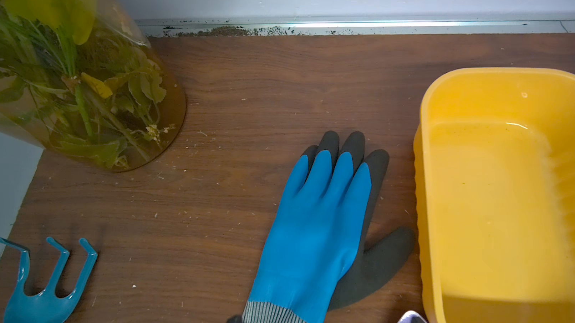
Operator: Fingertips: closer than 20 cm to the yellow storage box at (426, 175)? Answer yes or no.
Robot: Yes
